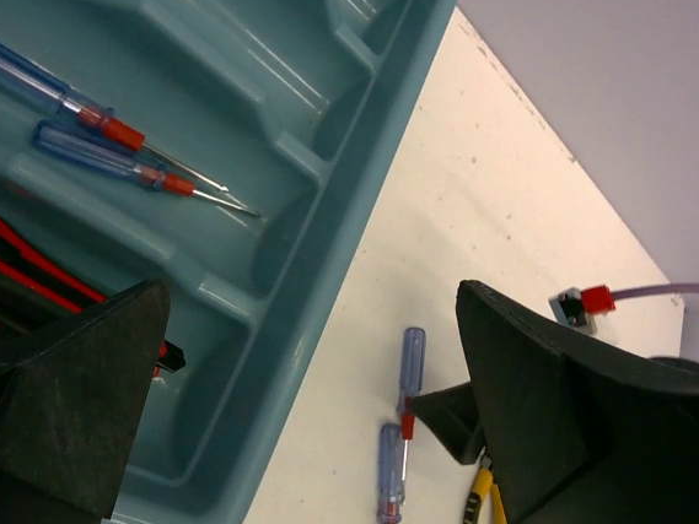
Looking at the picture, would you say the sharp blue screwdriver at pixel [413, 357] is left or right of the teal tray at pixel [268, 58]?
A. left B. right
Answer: B.
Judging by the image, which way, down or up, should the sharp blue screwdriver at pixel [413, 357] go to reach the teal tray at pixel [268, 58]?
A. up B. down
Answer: A.
